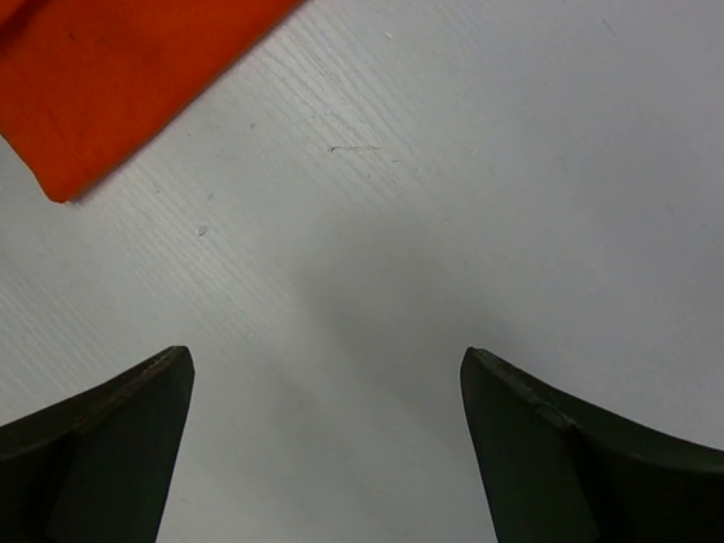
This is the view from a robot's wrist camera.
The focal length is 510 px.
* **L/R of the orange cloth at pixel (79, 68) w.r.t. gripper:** left
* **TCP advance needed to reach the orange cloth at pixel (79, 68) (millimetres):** 128
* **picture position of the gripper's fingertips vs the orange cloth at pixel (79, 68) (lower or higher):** lower
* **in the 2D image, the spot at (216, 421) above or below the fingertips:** below
